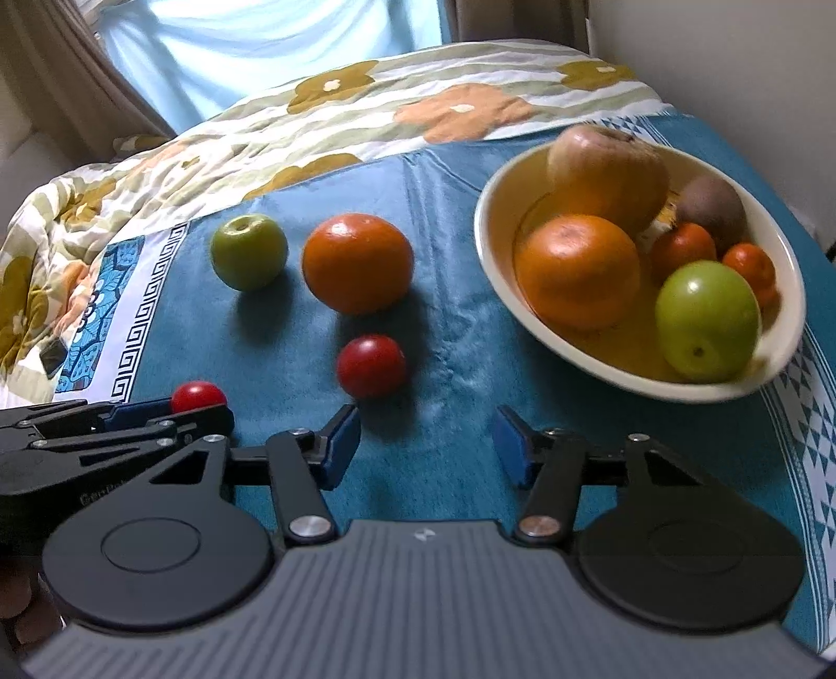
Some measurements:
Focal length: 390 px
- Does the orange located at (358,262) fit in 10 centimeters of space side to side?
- yep
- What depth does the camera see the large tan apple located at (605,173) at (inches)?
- 6.7 inches
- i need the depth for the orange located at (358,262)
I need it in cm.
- 19.1 centimeters
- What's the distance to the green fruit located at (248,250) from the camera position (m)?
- 0.222 meters
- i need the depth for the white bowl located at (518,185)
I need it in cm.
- 22.8 centimeters
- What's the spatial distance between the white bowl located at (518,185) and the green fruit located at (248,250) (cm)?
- 17.2 centimeters
